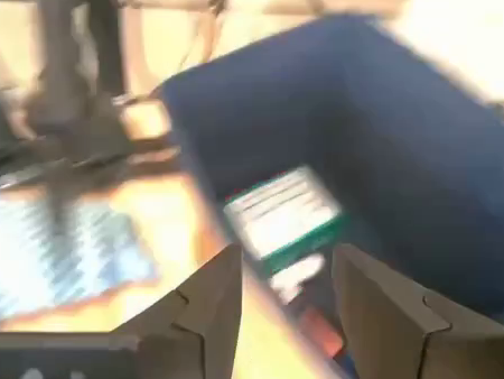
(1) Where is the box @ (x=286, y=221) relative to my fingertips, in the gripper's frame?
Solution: Right: 3.7 centimetres, then down: 16.8 centimetres, then forward: 39.0 centimetres
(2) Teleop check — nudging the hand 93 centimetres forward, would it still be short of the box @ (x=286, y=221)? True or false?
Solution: False
